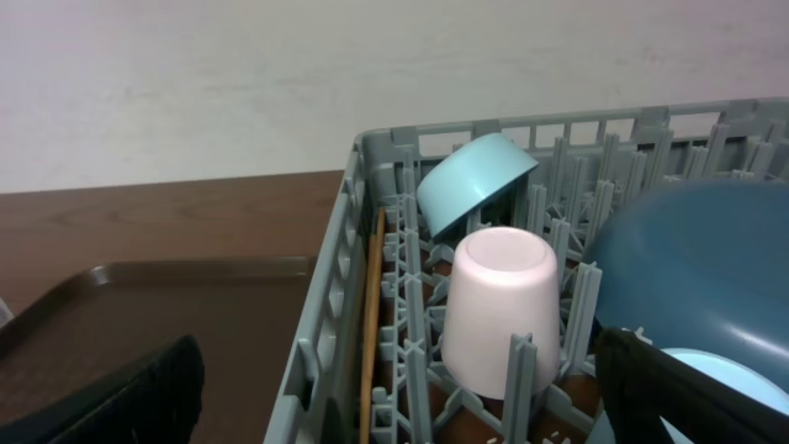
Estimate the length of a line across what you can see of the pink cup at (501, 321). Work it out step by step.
True size ~ 10.2 cm
Edges: (498, 399), (505, 227)
Size in pixels = sqrt((505 - 498)**2 + (399 - 227)**2) = 172 px
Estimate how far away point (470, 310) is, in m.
0.224
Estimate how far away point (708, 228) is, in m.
0.235
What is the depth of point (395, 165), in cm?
48.8
